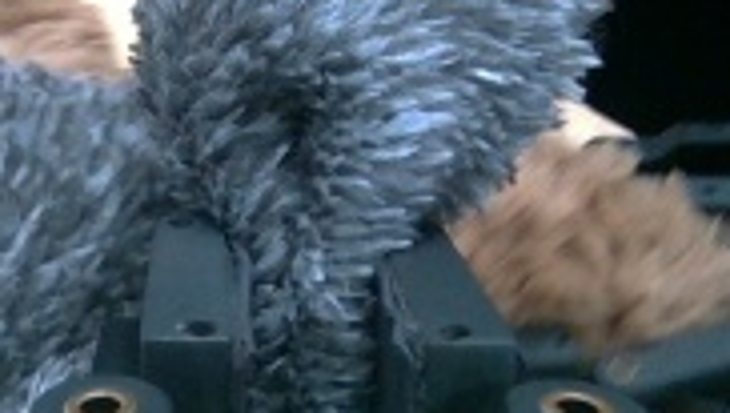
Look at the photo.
From where this photo was taken, how far away is the spot at pixel (x=535, y=294), in mm? Digits only.
=> 188
Tell me the distance from the viewpoint to the spot at pixel (x=218, y=102). Use mm. Digits only.
=> 102
Depth check: is the spot at pixel (x=310, y=218) in front of the spot at pixel (x=703, y=146) from the camera's point of view? Return a boolean.
=> true
Is the spot at pixel (x=459, y=134) more than 300 millimetres from where the picture was taken? Return a boolean.
=> false
Straight-line distance, the spot at pixel (x=703, y=146) to the spot at pixel (x=535, y=294), in mm? Digits only.
=> 72
